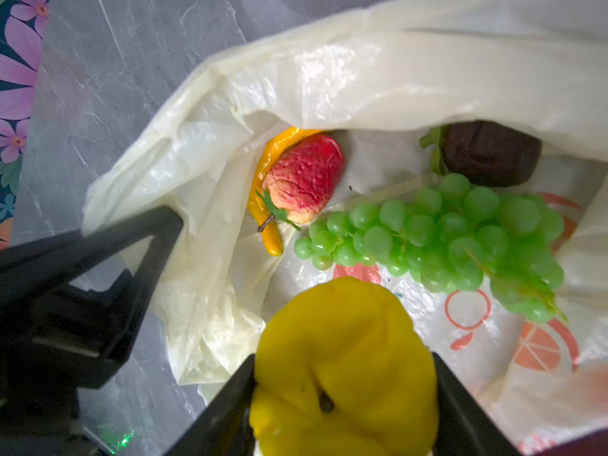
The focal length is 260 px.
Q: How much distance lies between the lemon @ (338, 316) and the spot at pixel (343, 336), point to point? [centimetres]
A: approximately 0.5 cm
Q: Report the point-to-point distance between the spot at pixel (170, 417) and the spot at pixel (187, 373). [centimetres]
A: approximately 16.2 cm
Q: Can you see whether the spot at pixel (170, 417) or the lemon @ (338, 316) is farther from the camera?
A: the spot at pixel (170, 417)
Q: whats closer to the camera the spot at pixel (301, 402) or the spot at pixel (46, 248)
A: the spot at pixel (301, 402)
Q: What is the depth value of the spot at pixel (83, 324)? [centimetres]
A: approximately 13.3 cm
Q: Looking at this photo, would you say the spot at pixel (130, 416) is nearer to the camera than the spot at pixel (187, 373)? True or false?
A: false
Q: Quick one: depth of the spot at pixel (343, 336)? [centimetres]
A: approximately 7.3 cm
